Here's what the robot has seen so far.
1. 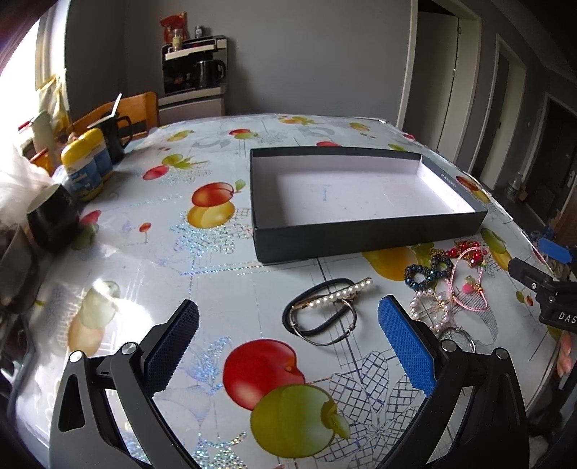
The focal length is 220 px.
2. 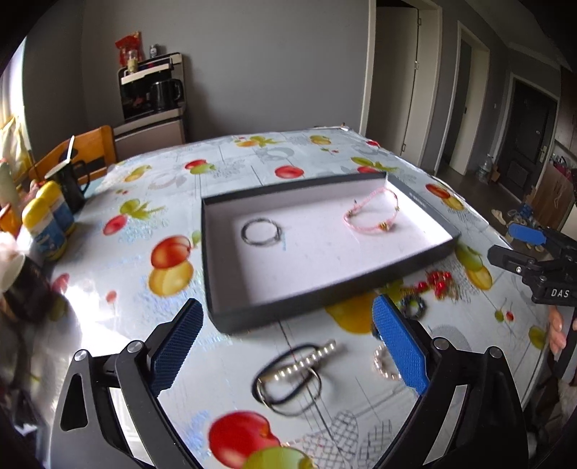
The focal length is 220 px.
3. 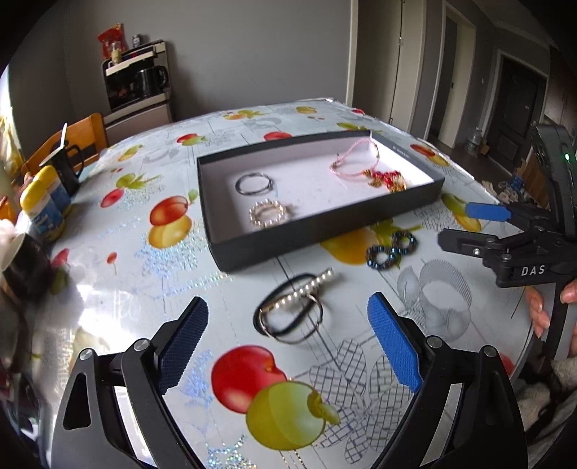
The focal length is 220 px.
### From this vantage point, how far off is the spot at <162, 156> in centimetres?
38.1 centimetres

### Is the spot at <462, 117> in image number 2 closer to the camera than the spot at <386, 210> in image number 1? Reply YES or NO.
NO

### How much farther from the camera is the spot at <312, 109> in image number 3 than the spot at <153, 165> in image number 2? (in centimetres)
10.5 centimetres

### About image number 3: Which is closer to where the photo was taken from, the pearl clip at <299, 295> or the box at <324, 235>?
The pearl clip

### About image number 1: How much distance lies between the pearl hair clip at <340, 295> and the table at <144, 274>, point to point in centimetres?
17.9 centimetres

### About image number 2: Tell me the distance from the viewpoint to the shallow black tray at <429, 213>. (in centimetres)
26.9 centimetres

